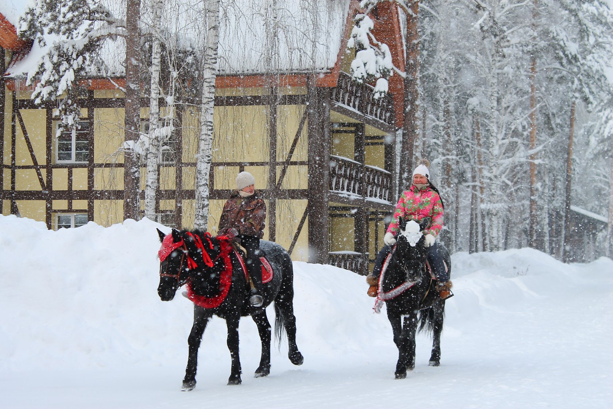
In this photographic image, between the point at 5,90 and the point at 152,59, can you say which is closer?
the point at 152,59

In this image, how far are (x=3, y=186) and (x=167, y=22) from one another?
15.5 meters

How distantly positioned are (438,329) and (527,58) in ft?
157

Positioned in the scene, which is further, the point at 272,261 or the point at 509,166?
the point at 509,166

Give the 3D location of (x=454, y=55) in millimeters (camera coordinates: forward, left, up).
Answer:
(63687, -6910, 6979)

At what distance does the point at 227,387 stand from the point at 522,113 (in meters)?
57.3

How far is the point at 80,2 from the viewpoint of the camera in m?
29.1

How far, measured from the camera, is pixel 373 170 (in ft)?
148

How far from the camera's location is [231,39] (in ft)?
91.6

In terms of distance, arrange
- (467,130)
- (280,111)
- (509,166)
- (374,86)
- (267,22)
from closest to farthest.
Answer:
(267,22) < (280,111) < (374,86) < (509,166) < (467,130)

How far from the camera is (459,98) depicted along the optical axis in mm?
71562

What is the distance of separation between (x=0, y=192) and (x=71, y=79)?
6.43 metres

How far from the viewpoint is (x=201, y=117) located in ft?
84.0

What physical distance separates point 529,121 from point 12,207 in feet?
112

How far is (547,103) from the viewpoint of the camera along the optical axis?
6494 cm

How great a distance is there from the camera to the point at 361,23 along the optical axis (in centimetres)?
3881

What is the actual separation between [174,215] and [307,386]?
25.5m

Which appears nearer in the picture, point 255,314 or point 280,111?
point 255,314

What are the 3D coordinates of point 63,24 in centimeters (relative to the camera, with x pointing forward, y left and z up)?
(3250, 580, 430)

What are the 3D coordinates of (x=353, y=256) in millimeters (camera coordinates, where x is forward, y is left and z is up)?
(42500, -1454, -1625)

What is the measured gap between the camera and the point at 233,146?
123 ft

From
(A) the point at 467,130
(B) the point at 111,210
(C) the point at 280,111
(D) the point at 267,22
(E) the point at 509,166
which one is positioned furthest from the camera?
(A) the point at 467,130

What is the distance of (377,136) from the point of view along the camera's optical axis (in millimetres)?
51625
